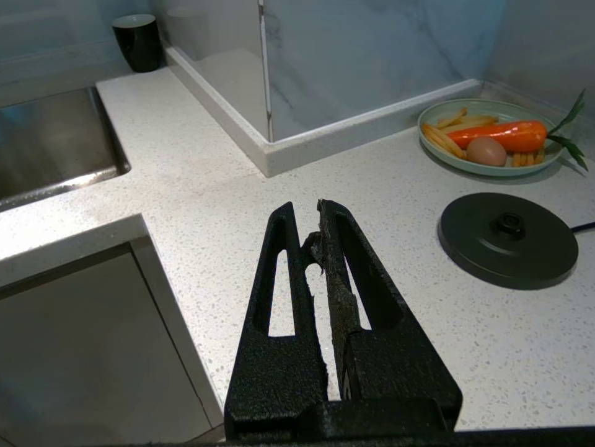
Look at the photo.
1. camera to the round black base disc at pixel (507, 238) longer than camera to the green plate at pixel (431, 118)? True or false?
False
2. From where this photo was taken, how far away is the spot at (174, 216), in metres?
Looks like 0.503 m.
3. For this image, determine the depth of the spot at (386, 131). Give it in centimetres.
Estimated at 62.1 cm.
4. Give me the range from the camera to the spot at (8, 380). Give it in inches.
About 23.1 in from the camera.
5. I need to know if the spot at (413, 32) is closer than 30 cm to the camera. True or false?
False
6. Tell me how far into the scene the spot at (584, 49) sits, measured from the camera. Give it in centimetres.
55.4 cm or so.
